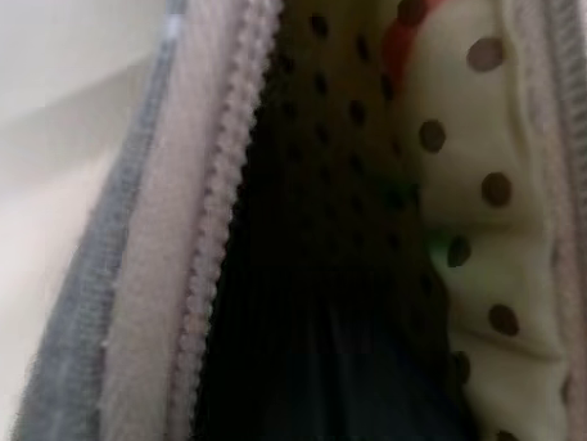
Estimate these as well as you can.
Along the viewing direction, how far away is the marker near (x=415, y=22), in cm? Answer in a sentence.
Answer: The distance between the lens and the marker near (x=415, y=22) is 6.4 centimetres.
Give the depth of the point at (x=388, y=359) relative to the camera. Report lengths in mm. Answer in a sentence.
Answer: Relative to the camera, the point at (x=388, y=359) sits at a depth of 67 millimetres.
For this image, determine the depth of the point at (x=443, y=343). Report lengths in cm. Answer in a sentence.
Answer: Relative to the camera, the point at (x=443, y=343) sits at a depth of 7.2 centimetres.
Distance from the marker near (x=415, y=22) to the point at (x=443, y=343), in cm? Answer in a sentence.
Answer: The estimated distance from the marker near (x=415, y=22) to the point at (x=443, y=343) is 4.4 centimetres.
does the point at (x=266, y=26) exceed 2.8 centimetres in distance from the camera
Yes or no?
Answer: yes
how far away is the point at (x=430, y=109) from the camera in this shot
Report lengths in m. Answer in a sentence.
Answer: The camera sees the point at (x=430, y=109) at a depth of 0.066 metres.
